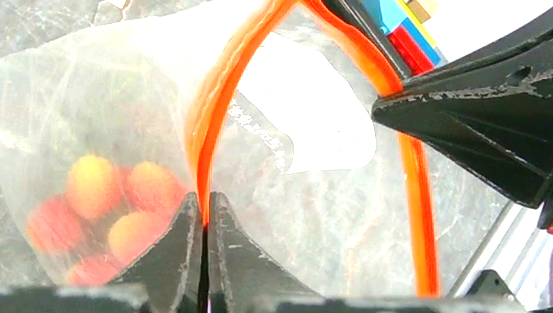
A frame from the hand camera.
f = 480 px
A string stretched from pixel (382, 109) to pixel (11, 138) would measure 274mm.
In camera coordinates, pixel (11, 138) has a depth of 339mm.
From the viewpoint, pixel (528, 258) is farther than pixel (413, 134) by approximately 377mm.
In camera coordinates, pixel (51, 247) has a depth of 337mm.
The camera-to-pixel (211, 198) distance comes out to 134mm.
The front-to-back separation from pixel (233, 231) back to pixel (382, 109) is 119mm.
